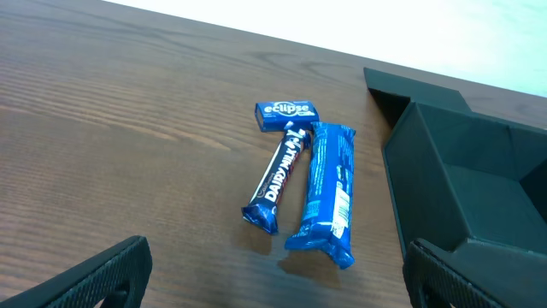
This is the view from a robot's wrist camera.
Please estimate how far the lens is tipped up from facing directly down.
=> 46 deg
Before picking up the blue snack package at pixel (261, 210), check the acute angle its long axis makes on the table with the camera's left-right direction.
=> 72 deg
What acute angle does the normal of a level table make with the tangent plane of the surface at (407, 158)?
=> 2 deg
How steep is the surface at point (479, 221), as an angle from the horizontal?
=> 1 deg
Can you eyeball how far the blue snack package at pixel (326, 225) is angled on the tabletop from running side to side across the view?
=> 77 deg
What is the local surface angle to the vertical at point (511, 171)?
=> 0 deg
